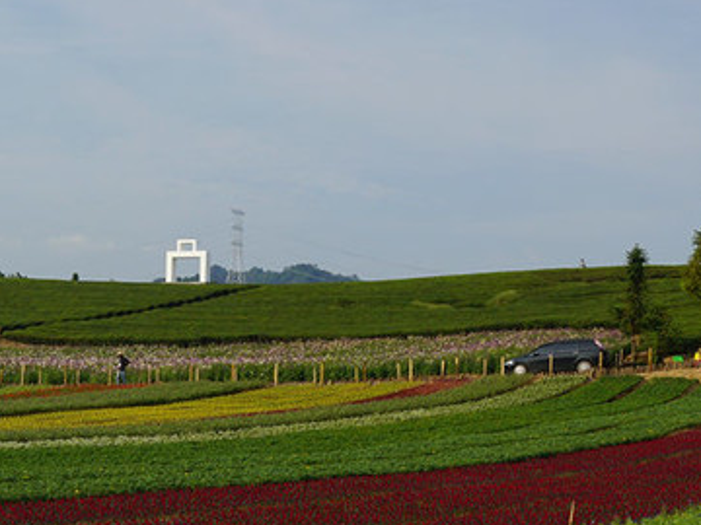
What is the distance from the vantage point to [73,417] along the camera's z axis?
44.3 metres

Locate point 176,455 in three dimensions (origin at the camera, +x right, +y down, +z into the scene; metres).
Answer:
(-4.58, 5.08, 31.07)

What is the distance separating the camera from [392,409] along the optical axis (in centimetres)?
5034

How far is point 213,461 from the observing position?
29815 millimetres

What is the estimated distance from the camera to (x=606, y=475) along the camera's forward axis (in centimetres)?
3061

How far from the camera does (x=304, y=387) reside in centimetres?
6009

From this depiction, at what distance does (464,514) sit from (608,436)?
17.5m

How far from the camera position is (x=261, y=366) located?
222ft

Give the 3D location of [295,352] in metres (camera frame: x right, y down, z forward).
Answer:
(-3.78, 5.88, 77.93)

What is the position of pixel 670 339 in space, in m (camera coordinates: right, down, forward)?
(18.23, 4.69, 76.25)

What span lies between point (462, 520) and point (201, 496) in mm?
5338

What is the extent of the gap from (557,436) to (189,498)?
17944mm

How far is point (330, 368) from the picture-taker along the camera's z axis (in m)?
67.7

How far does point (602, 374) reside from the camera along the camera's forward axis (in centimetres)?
6358

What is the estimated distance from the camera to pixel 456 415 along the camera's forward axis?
47.7 metres
